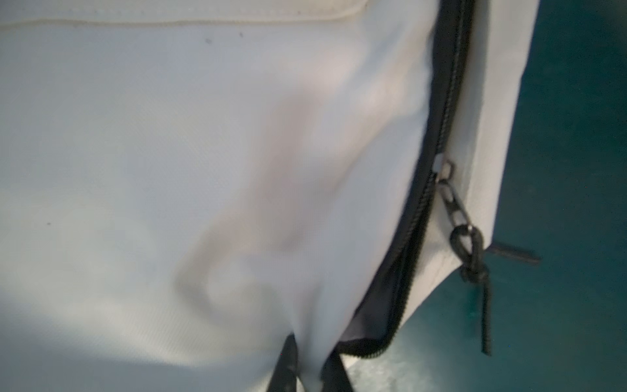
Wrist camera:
Lateral offset direction of the black zipper relative to the TCP: left or right?
(A) left
(B) right
Answer: (B)
How much reach is still needed along the approach axis to get level with the black zipper, in cm?
Answer: 1.2 centimetres.
What vertical offset, in the gripper frame, lies between the black zipper and the gripper's approach axis?
(A) up 2.1 centimetres
(B) down 2.1 centimetres
Answer: (A)
